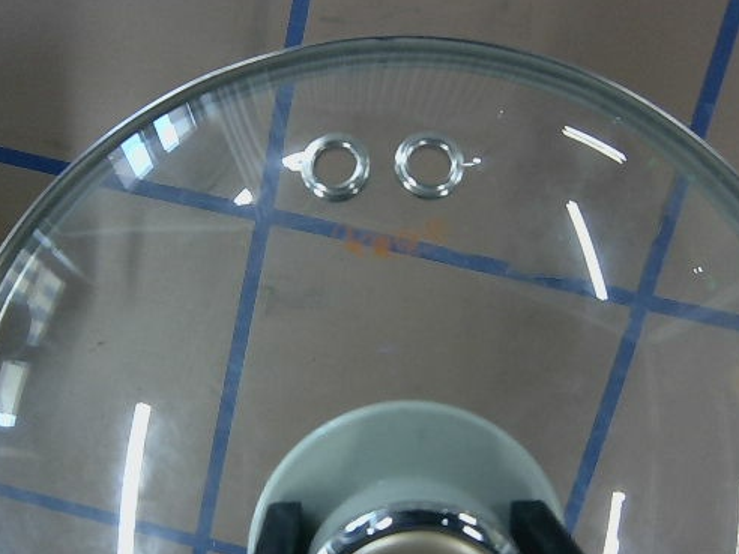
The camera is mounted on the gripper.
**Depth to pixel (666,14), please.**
387 millimeters

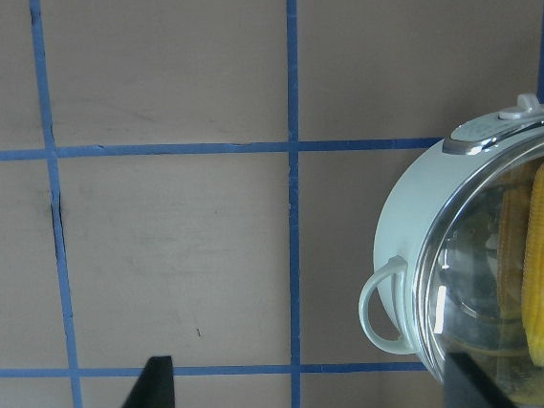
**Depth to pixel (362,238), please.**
452 millimeters

